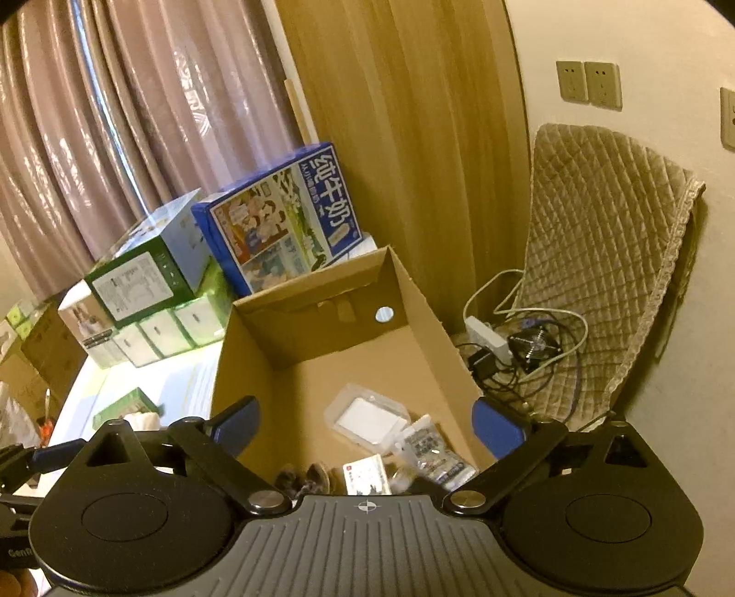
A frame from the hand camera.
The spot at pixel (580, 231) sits 57.8 cm from the camera.
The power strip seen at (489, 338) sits 75.8 cm from the camera.
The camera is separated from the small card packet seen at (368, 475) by 30.2 cm.
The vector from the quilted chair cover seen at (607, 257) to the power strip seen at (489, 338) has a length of 32.9 cm.
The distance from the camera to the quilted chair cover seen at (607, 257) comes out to 51.8 cm.
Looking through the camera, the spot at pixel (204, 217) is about 49.5 cm away.
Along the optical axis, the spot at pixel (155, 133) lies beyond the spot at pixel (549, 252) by 42.8 cm.
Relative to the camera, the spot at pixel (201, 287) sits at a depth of 55.8 cm.
